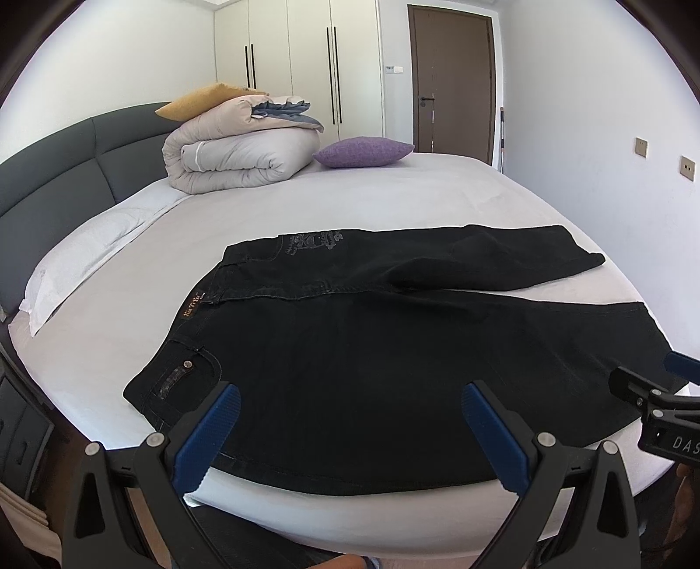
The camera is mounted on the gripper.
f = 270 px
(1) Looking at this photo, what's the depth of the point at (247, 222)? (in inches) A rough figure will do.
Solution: 25 inches.
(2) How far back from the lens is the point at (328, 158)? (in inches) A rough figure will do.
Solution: 39 inches.
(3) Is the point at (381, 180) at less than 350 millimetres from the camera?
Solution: No.
